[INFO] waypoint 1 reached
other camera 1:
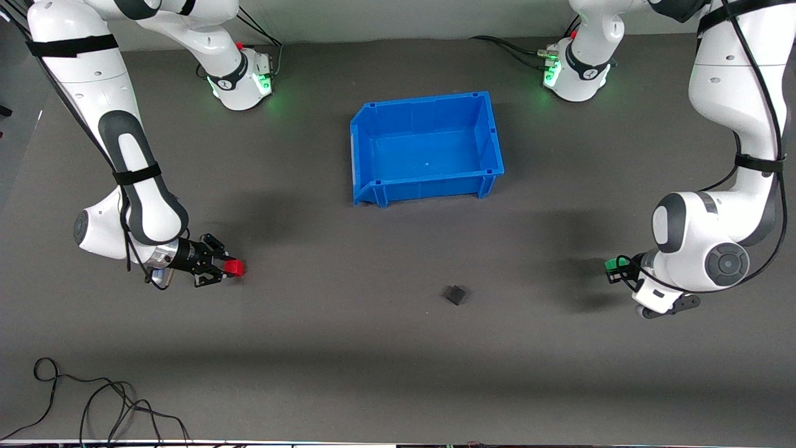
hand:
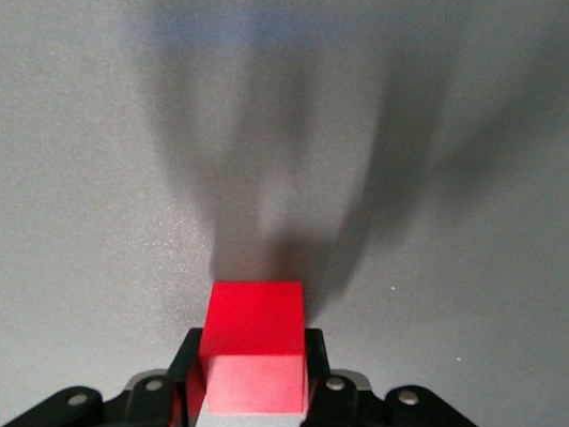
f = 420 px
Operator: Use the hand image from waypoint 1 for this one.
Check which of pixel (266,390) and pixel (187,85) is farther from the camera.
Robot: pixel (266,390)
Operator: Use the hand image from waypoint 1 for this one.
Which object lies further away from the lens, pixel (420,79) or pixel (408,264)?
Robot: pixel (408,264)
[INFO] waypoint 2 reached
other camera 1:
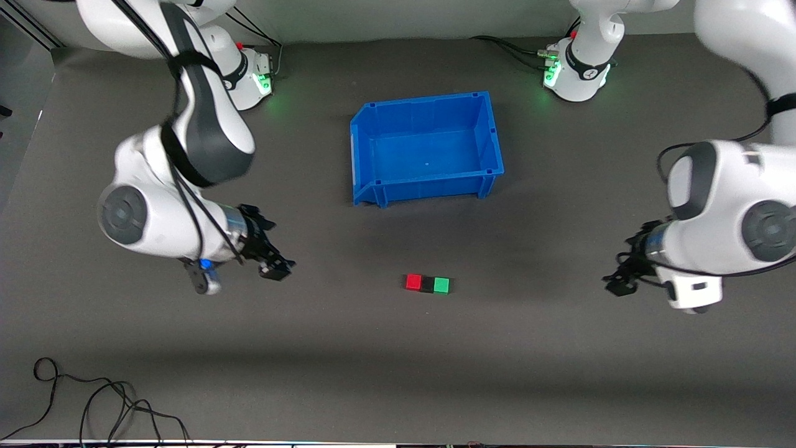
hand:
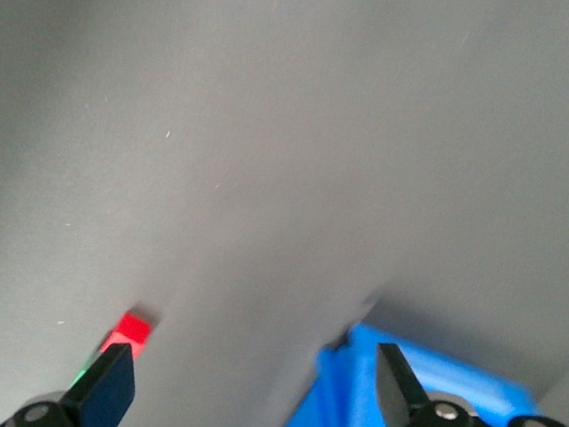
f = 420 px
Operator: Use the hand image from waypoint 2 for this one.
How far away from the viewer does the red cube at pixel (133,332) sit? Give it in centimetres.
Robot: 47.9 cm
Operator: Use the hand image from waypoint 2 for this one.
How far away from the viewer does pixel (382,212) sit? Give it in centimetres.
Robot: 45.1 cm
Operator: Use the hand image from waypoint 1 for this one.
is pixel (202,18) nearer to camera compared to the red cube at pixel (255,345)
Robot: yes
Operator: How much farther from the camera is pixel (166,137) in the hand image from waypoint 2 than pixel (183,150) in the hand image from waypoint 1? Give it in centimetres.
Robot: 26.8 cm
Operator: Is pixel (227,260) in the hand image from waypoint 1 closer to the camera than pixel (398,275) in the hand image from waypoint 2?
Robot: yes
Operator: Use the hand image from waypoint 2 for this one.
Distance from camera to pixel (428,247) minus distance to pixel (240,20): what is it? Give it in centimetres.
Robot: 10.5 cm
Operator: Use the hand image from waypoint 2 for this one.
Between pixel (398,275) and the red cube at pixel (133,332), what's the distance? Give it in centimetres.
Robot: 31.7 cm
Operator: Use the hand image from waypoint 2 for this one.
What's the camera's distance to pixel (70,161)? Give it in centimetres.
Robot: 40.4 cm
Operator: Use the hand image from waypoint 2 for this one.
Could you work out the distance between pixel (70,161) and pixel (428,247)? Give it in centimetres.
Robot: 39.3 cm
